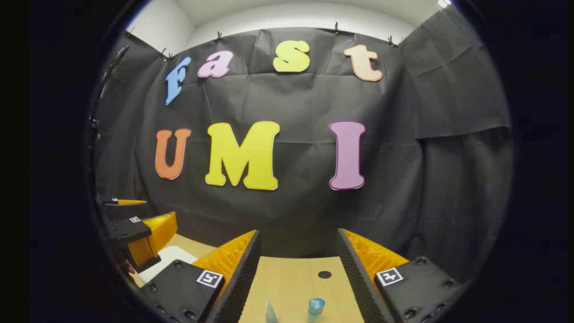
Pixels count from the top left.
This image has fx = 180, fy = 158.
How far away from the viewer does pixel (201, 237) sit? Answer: Roughly 80.8 cm
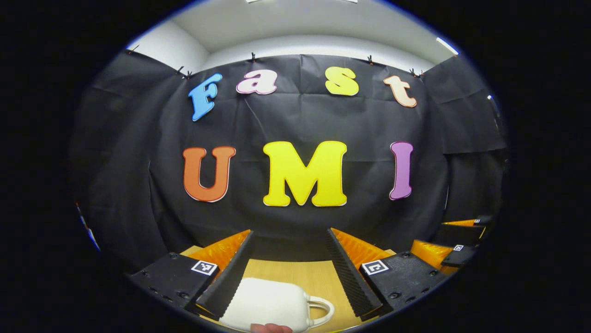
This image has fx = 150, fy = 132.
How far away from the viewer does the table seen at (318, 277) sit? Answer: Roughly 42.2 cm
